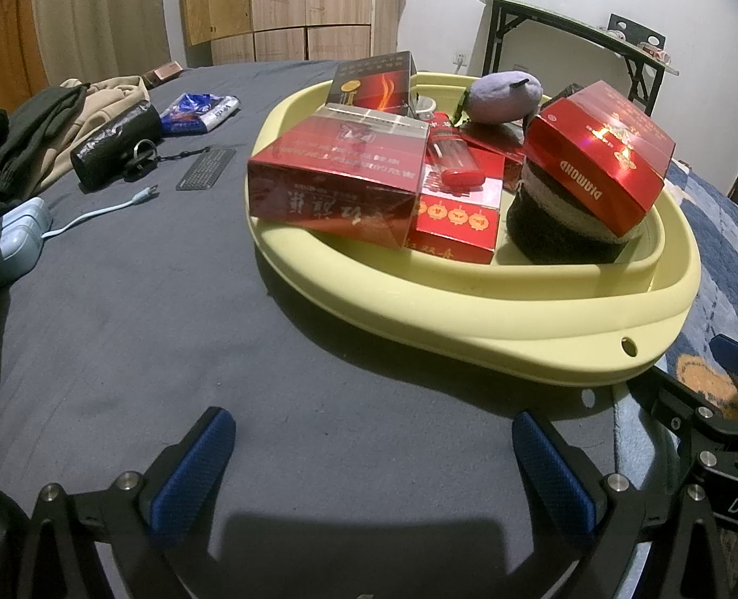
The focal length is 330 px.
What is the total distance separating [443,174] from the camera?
5.53 inches

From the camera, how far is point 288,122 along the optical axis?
0.569 feet

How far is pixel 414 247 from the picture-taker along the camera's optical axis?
0.127 meters

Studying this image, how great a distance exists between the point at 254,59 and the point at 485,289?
82.02 inches

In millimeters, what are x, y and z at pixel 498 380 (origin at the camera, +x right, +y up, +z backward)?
(49, -30, -116)

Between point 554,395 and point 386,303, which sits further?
point 554,395

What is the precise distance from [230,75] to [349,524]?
0.463 m

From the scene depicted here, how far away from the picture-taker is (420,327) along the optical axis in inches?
3.20

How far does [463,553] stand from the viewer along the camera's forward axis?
0.252 feet

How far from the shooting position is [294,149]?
0.098 meters

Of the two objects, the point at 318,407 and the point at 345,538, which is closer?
the point at 345,538

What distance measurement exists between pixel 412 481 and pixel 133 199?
0.226 metres

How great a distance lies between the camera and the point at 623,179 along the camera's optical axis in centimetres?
8.1

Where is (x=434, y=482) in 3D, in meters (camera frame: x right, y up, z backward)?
(0.021, -0.058, -0.092)

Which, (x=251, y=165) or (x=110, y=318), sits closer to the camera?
(x=251, y=165)

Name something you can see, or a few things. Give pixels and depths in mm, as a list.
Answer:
- grey sheet [135, 313]: 125 mm
- red lighter [454, 152]: 151 mm
- purple plush [505, 96]: 157 mm
- blue snack packet [199, 112]: 222 mm
- pale yellow basin [484, 319]: 80 mm

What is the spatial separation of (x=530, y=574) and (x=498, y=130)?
0.240 m

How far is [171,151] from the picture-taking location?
0.703 feet
